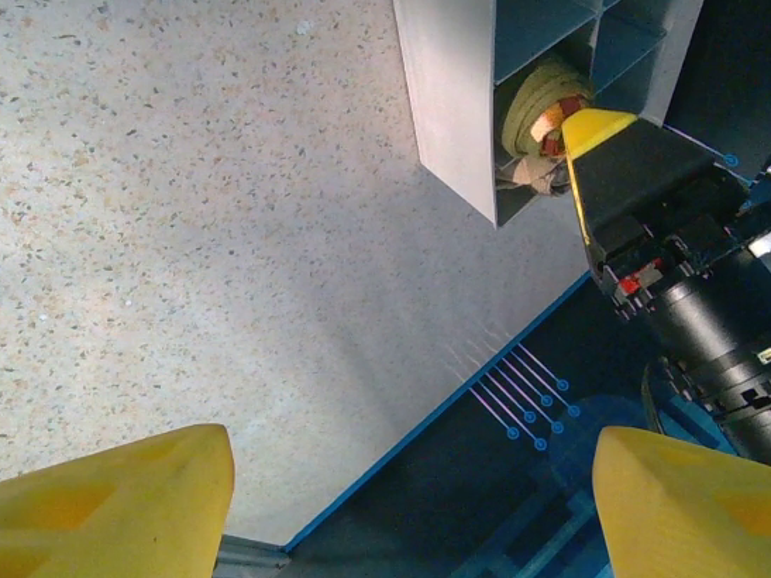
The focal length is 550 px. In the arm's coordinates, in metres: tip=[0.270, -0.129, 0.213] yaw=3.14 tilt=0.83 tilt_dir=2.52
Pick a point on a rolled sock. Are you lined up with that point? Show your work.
Rolled sock: pixel (543, 117)
Where the gripper would land if lowered straight down: (24, 4)
Offset right in the picture: about 0.183 m
Offset up in the picture: about -0.090 m
Picture right, in the arm's axes = (cos(yaw), sin(yaw)) = (cos(3.14), sin(3.14)) = (-1.000, 0.002)
Picture up, in the arm's axes = (-sin(yaw), cos(yaw)) = (-0.002, -1.000)
Move = offset right * picture right + offset up * picture up = 0.183 * (-1.000, 0.002) + (-0.090) * (-0.002, -1.000) = (-0.183, 0.090) m
Goal = tip + move = (0.270, -0.129) + (-0.183, 0.090) = (0.087, -0.039) m
Length of the move = sqrt((-0.183)^2 + 0.090^2) = 0.204 m
Lined up (within 0.02 m)? 0.204 >= 0.02, so no
